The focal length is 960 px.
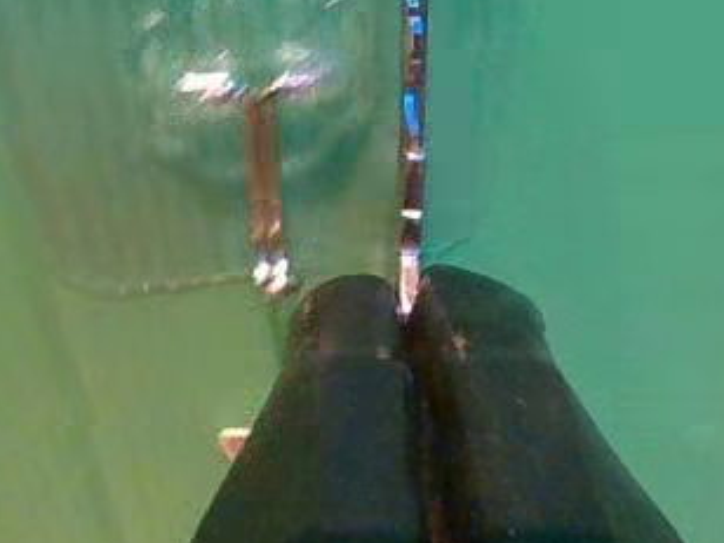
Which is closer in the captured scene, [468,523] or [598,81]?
[468,523]

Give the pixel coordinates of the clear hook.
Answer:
(259,144)

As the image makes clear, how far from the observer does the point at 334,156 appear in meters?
0.111

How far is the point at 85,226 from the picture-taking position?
111mm

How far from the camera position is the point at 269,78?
104mm

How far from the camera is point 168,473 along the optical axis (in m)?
0.141

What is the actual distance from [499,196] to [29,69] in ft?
0.186

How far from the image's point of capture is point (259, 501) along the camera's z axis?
0.068m

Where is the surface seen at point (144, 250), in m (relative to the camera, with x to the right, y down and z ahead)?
(-0.026, -0.003, 0.114)

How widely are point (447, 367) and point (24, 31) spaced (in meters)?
0.054

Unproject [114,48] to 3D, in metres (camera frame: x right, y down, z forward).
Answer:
(-0.026, -0.023, 0.098)

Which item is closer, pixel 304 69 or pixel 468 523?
pixel 468 523

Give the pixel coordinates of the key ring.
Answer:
[412,59]

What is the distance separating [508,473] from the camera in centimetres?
6.7

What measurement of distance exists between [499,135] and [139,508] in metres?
0.079

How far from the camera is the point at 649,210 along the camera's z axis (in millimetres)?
124

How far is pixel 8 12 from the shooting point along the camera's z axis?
0.306 feet

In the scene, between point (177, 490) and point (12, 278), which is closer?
point (12, 278)
